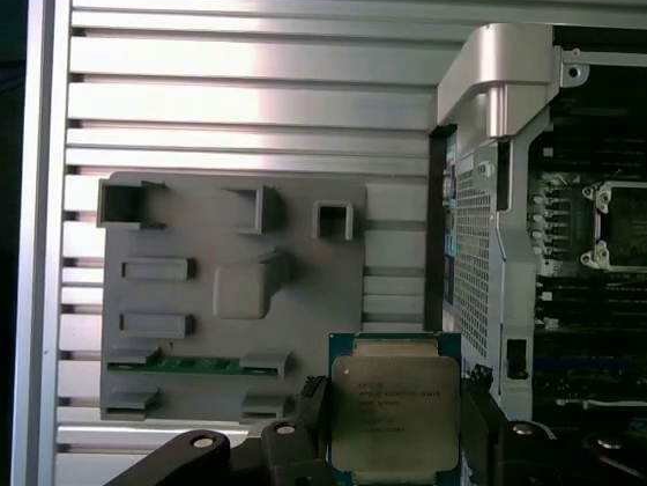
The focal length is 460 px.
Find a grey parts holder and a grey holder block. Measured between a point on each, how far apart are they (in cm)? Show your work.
Grey parts holder: pixel (225, 297), depth ≈ 24.8 cm
Grey holder block: pixel (331, 216), depth ≈ 37.4 cm
Difference in the image plane ≈ 6.4 cm
Depth difference = 37.4 - 24.8 = 12.6 cm
Total distance = sqrt(difference in the image plane^2 + depth difference^2) = sqrt(6.4^2 + 12.6^2) = 14.1 cm
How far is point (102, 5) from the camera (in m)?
0.393
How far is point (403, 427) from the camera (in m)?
0.150
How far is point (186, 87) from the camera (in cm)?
39.3
